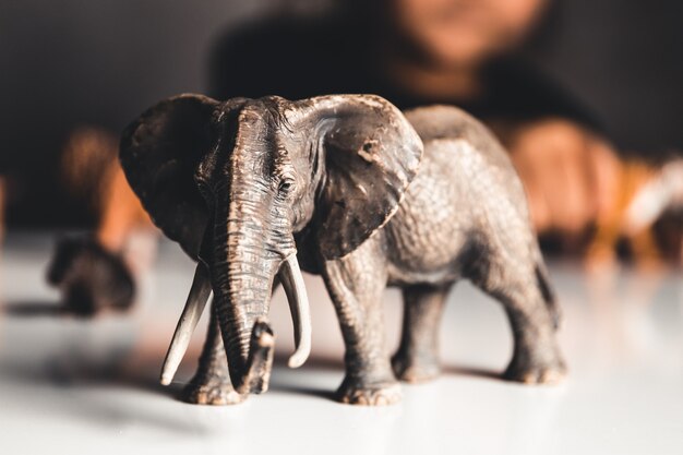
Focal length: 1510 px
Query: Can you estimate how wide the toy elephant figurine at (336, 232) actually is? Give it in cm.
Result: I'd say 9.9 cm.
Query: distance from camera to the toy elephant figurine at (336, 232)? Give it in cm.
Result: Maybe 47.0 cm.
